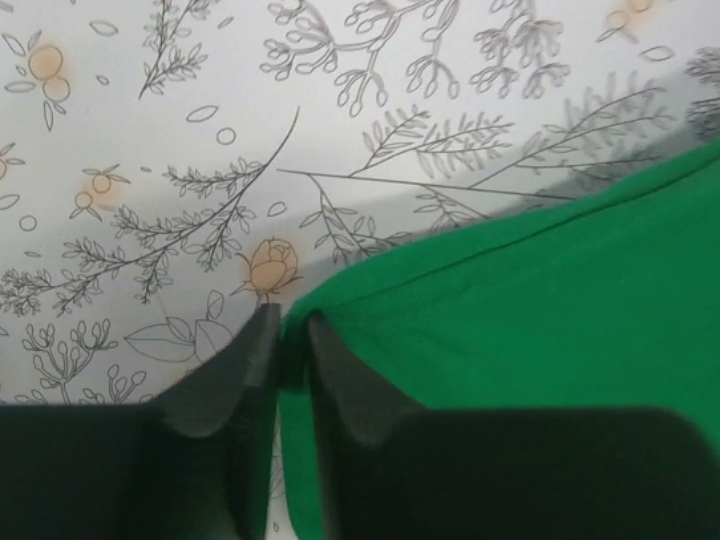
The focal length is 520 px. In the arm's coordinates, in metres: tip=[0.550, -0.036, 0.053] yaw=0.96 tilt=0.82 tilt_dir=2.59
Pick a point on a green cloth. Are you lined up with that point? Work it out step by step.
Green cloth: pixel (593, 299)
Spot straight below the gripper: (297, 300)
Offset right in the image: about 0.097 m
Offset up in the image: about 0.002 m
Image right, in the arm's axes = (cos(yaw), sin(yaw)) = (cos(0.96), sin(0.96)) = (0.574, 0.819)
Image up, in the arm's axes = (-sin(yaw), cos(yaw)) = (-0.819, 0.574)
Move = offset right * image right + offset up * image up = 0.097 * (0.574, 0.819) + 0.002 * (-0.819, 0.574) = (0.054, 0.081) m
Target = tip + move = (0.550, -0.036) + (0.054, 0.081) = (0.604, 0.045) m
Length of the move = sqrt(0.054^2 + 0.081^2) = 0.097 m
Lined up (within 0.02 m)? 0.097 >= 0.02, so no
